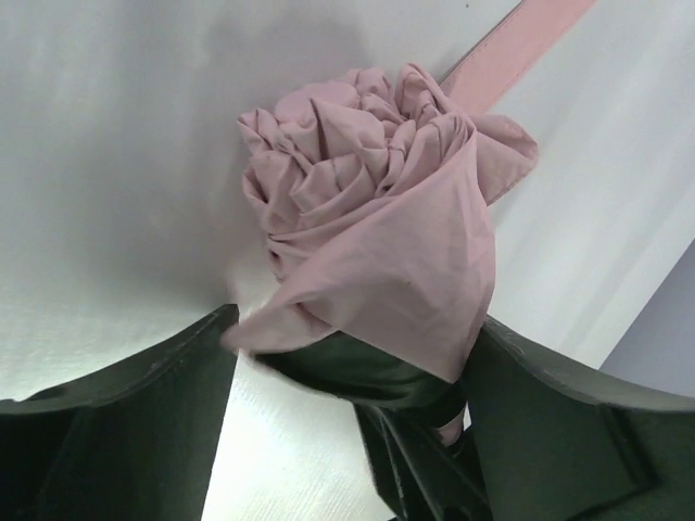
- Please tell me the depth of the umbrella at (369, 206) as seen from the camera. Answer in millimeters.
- ~106mm
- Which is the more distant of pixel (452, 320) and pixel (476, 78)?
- pixel (476, 78)
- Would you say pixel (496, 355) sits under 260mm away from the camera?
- yes
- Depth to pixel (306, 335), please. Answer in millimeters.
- ~105mm
